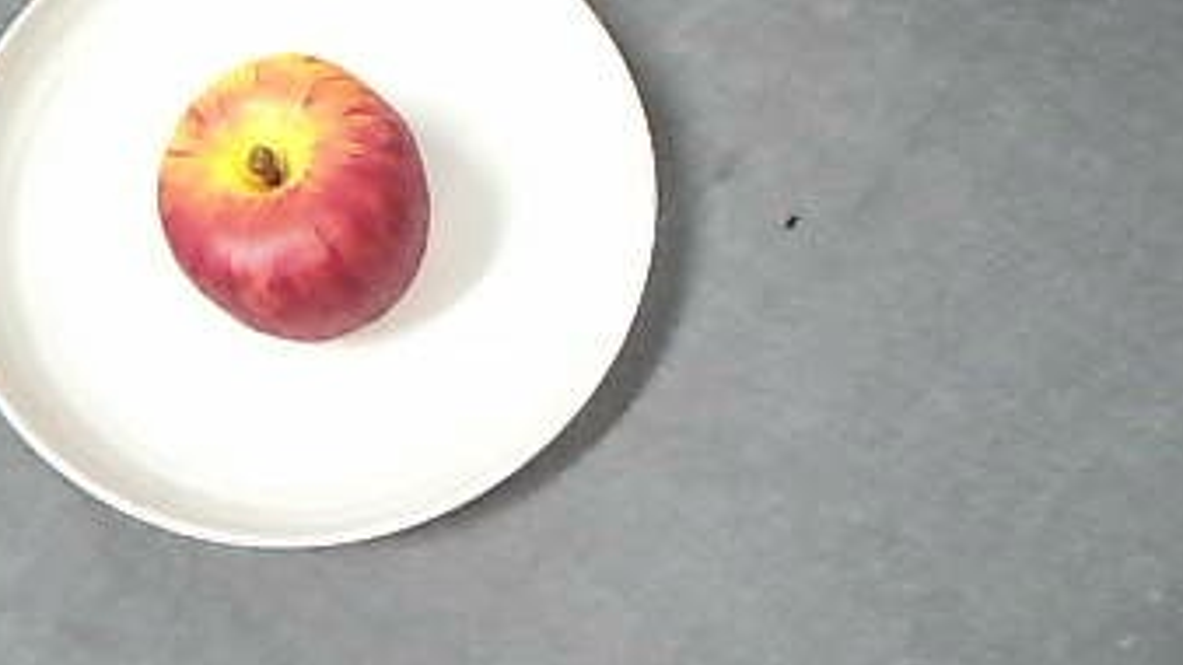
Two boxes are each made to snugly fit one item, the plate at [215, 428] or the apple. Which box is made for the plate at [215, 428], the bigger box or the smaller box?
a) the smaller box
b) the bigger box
b) the bigger box
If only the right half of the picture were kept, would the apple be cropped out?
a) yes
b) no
a) yes
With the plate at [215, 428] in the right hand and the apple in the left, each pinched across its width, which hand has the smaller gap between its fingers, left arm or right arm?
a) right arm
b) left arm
b) left arm
